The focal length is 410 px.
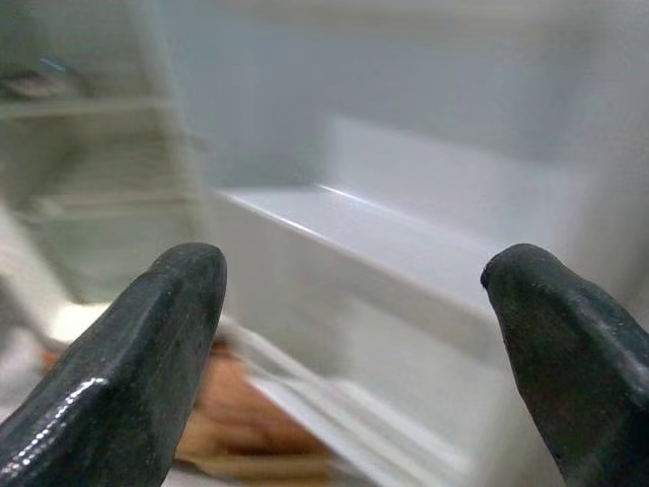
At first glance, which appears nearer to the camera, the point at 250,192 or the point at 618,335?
the point at 618,335

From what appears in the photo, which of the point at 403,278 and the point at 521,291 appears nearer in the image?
the point at 521,291

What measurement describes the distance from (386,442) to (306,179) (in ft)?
1.103

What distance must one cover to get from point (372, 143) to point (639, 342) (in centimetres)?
30.3

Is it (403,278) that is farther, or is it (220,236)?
(220,236)

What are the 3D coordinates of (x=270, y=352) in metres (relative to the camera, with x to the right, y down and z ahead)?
(-0.069, 0.149, 0.548)

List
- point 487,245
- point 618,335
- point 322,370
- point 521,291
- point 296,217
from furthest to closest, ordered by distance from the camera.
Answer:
point 322,370 > point 296,217 > point 487,245 > point 521,291 > point 618,335

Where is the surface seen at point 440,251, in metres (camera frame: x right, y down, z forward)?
(0.094, 0.008, 0.323)

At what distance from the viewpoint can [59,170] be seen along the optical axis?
81.3cm

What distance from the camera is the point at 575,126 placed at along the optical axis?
0.751ft

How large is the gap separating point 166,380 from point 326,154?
1.086 feet

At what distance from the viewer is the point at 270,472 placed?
0.790m

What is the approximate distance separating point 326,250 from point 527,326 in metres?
0.305

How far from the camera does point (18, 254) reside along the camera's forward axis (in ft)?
2.358

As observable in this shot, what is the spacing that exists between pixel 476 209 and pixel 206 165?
25.6cm

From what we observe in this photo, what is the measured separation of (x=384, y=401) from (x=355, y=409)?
0.158ft

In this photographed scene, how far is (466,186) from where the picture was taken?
0.997ft

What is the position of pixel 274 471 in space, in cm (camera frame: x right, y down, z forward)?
(-9.1, 44.3, 78.8)

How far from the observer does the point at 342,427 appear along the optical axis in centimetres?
54.3

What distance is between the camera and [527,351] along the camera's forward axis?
84mm

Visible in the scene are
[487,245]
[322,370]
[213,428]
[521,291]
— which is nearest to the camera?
[521,291]

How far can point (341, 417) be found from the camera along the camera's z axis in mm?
544

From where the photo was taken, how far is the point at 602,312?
0.221 feet
